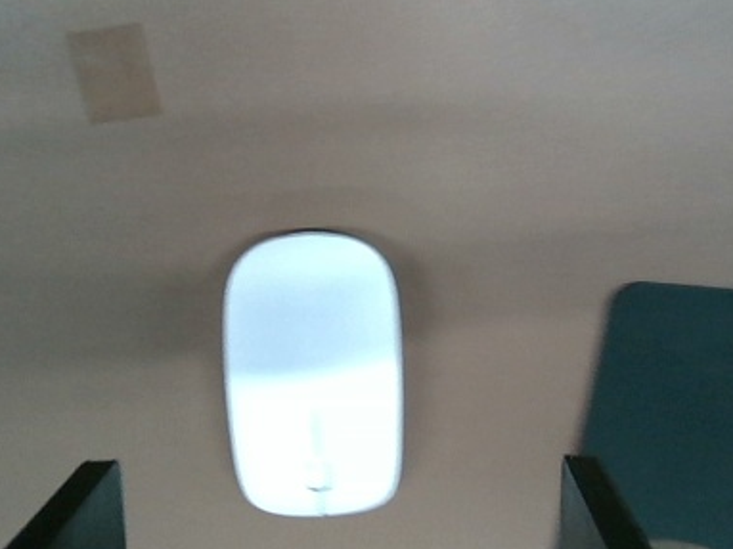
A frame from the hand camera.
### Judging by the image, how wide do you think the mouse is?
6 cm.

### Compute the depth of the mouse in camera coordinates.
26 cm.

